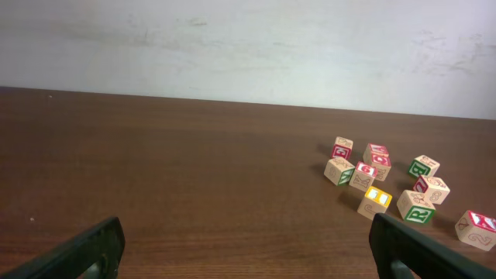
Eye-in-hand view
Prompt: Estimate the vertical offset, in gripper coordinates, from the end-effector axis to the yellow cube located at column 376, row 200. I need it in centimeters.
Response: down: 14.4

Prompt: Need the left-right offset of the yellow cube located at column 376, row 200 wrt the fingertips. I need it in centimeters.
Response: right: 16.8

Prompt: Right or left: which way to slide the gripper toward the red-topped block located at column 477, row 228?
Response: right

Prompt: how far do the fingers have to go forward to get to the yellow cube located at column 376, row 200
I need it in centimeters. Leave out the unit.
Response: 19.0

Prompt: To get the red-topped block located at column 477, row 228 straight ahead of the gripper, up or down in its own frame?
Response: down

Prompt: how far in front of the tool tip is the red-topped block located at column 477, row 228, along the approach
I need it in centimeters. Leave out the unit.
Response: 16.0

